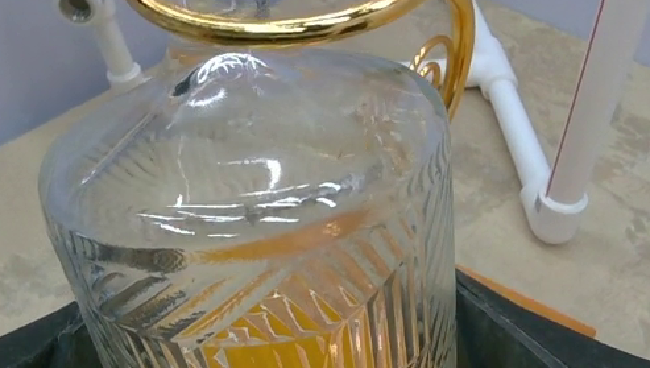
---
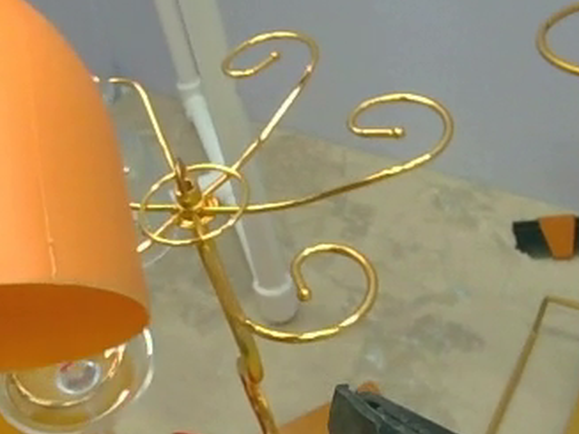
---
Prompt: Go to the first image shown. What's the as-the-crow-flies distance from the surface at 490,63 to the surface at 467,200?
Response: The distance separating the surface at 490,63 and the surface at 467,200 is roughly 0.150 m.

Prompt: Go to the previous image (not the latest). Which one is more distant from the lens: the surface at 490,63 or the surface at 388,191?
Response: For the surface at 490,63 versus the surface at 388,191, the deeper object is the surface at 490,63.

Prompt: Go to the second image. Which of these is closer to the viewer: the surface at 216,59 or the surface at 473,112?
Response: Of the surface at 216,59 and the surface at 473,112, nearest the camera position is the surface at 216,59.

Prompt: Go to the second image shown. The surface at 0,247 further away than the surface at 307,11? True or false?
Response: False

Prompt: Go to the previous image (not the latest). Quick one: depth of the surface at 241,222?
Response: Relative to the camera, the surface at 241,222 sits at a depth of 0.074 m.

